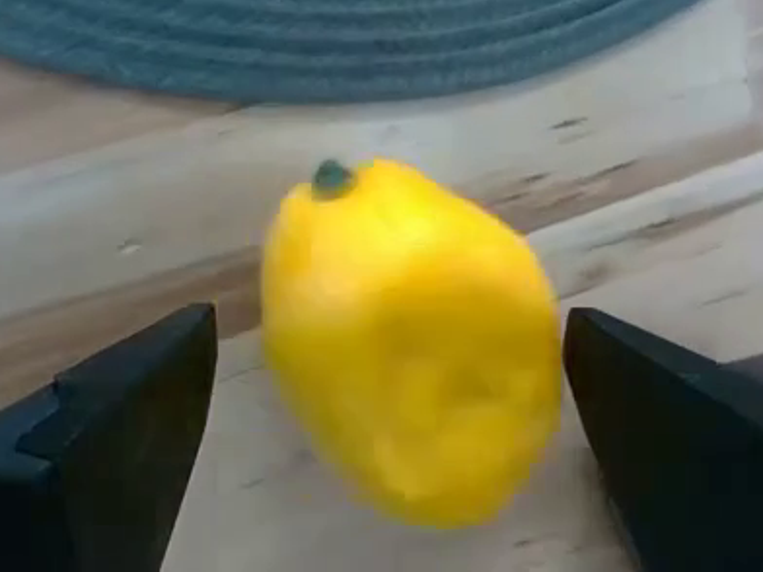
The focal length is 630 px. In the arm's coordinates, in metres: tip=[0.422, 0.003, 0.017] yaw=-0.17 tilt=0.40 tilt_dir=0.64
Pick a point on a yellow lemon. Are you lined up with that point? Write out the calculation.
Yellow lemon: pixel (413, 339)
Spot straight below the gripper: (405, 337)
Offset right in the image ≈ -0.001 m
Offset up in the image ≈ 0.002 m
Image right, in the arm's axes = (cos(yaw), sin(yaw)) = (cos(-0.17), sin(-0.17)) = (0.986, -0.169)
Image up, in the arm's axes = (-sin(yaw), cos(yaw)) = (0.169, 0.986)
Move = offset right · image right + offset up · image up = -0.001 · (0.986, -0.169) + 0.002 · (0.169, 0.986) = (-0.001, 0.002) m
Goal = tip + move = (0.422, 0.003) + (-0.001, 0.002) = (0.421, 0.005) m
Length of the move = √((-0.001)² + 0.002²) = 0.002 m
Lined up (within 0.02 m)? 0.002 < 0.02, so yes
